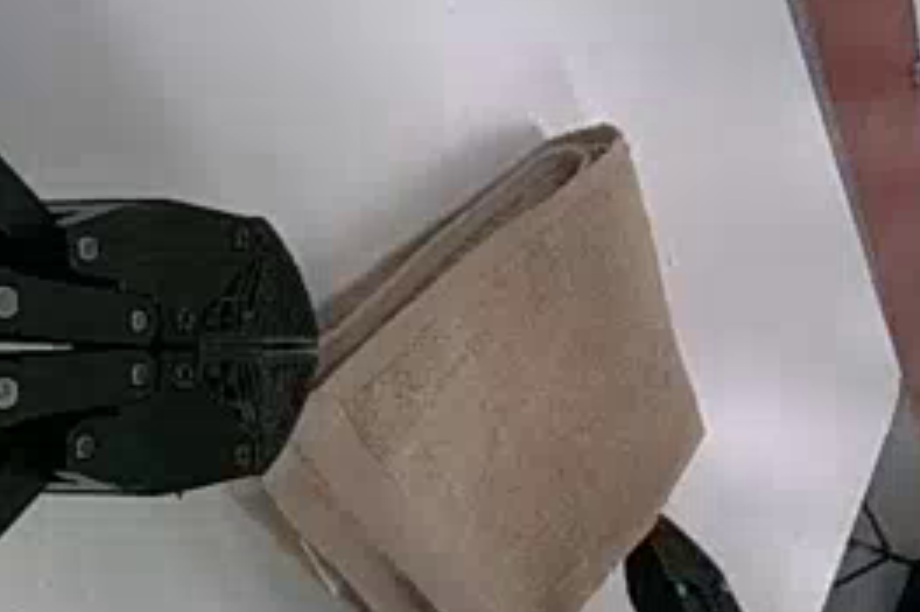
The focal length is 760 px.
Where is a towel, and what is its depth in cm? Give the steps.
Position in the image: (473, 473)
Endpoints: (361, 610), (639, 190)
Apparent size = √((639 − 361)² + (610 − 190)²) = 504 px
True size ≈ 20.4 cm
Distance = focal length × true size / apparent size = 760 × 20.4 / 504 = 30.8 cm
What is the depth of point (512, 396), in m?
0.303
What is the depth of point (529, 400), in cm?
31.0
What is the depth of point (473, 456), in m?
0.292
